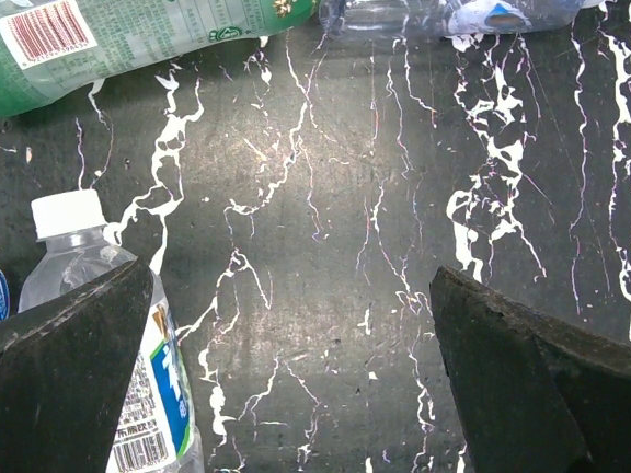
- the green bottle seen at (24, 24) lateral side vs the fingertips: left
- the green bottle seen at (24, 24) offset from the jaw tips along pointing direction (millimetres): 101
